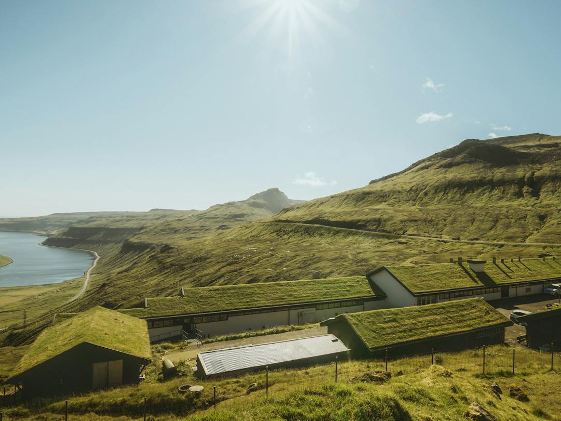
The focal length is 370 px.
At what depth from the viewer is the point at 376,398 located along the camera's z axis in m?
14.4

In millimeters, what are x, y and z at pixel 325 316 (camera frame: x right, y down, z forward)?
(6884, 15390, 51481)

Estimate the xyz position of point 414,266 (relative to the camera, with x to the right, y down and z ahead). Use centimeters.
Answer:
(2129, 915, 5504)

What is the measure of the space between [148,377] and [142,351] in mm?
2905

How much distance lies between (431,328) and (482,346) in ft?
22.1

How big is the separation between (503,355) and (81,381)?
38038 millimetres

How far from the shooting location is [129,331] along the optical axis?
4100 cm

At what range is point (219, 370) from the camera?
31.7 m

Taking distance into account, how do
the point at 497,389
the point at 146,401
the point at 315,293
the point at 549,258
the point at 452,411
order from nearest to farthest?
the point at 452,411, the point at 497,389, the point at 146,401, the point at 315,293, the point at 549,258

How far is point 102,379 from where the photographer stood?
33777 millimetres

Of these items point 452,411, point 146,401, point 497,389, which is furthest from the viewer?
point 146,401

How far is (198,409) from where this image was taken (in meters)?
24.2

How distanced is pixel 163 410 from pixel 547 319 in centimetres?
3846

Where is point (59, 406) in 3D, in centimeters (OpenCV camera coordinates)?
(-1512, 1398, 2779)

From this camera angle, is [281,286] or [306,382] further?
[281,286]

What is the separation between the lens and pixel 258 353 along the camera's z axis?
35.0m

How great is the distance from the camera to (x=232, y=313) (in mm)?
50231

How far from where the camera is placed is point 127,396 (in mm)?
27641

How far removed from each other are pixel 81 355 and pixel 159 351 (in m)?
11.4

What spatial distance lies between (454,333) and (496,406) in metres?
18.8

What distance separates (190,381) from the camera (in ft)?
102

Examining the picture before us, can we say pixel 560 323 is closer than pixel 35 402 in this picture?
No

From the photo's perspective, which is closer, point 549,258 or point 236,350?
point 236,350
